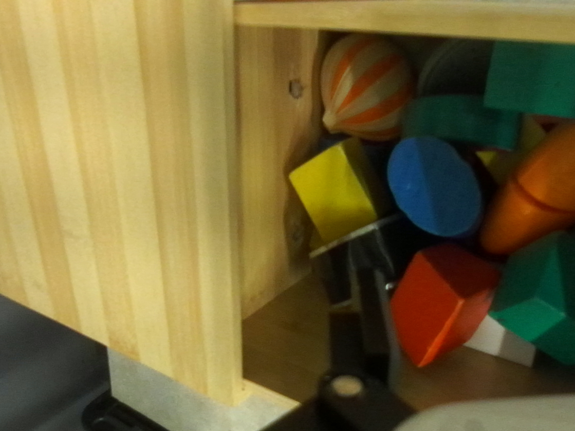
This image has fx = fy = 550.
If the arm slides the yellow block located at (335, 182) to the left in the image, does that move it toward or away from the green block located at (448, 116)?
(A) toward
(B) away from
B
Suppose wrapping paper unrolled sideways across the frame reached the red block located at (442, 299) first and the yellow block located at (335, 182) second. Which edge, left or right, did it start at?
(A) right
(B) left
A
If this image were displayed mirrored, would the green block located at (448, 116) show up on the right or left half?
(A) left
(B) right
A
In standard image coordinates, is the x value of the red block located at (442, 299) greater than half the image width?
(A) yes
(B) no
A
